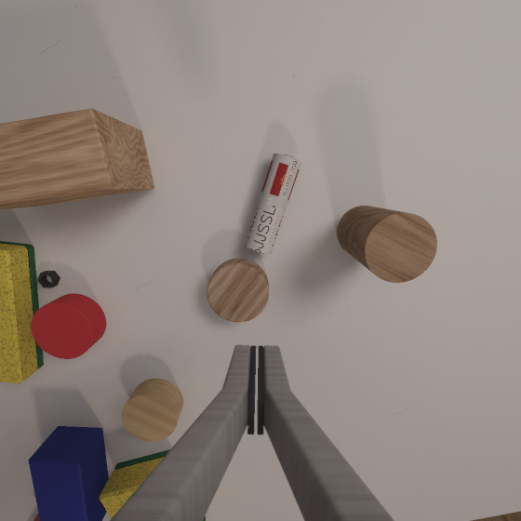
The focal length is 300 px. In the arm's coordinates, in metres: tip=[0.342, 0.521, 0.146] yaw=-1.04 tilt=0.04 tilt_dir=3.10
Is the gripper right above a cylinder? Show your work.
Cylinder: pixel (238, 290)
Going straight down, the gripper lands at: (260, 287)
Gap right in the image ≈ -0.017 m
Gap up in the image ≈ -0.003 m
Image right, in the arm's axes = (cos(yaw), sin(yaw)) = (cos(-1.04), sin(-1.04)) = (0.506, -0.862)
Image up, in the arm's axes = (-sin(yaw), cos(yaw)) = (0.862, 0.506)
Move = gap right × image right + gap up × image up = -0.017 × (0.506, -0.862) + (-0.003) × (0.862, 0.506) = (-0.011, 0.013) m
New position = tip + move = (0.342, 0.521) + (-0.011, 0.013) = (0.331, 0.534) m
Distance to move = √((-0.011)² + 0.013²) = 0.017 m
Lined up (within 0.02 m)? 0.017 < 0.02, so yes
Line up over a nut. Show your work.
Nut: pixel (45, 280)
Going straight down, the gripper lands at: (260, 287)
Gap right in the image ≈ -0.179 m
Gap up in the image ≈ -0.004 m
Image right, in the arm's axes = (cos(yaw), sin(yaw)) = (cos(-1.04), sin(-1.04)) = (0.506, -0.862)
Image up, in the arm's axes = (-sin(yaw), cos(yaw)) = (0.862, 0.506)
Move = gap right × image right + gap up × image up = -0.179 × (0.506, -0.862) + (-0.004) × (0.862, 0.506) = (-0.094, 0.152) m
New position = tip + move = (0.342, 0.521) + (-0.094, 0.152) = (0.248, 0.673) m
Distance to move = √((-0.094)² + 0.152²) = 0.179 m
Lined up already (within 0.02 m)? 0.179 ≥ 0.02, so no
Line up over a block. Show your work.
Block: pixel (70, 159)
Going straight down, the gripper lands at: (260, 287)
Gap right in the image ≈ -0.104 m
Gap up in the image ≈ 0.086 m
Image right, in the arm's axes = (cos(yaw), sin(yaw)) = (cos(-1.04), sin(-1.04)) = (0.506, -0.862)
Image up, in the arm's axes = (-sin(yaw), cos(yaw)) = (0.862, 0.506)
Move = gap right × image right + gap up × image up = -0.104 × (0.506, -0.862) + 0.086 × (0.862, 0.506) = (0.022, 0.133) m
New position = tip + move = (0.342, 0.521) + (0.022, 0.133) = (0.364, 0.654) m
Distance to move = √(0.022² + 0.133²) = 0.135 m
Lined up already (within 0.02 m)? 0.135 ≥ 0.02, so no
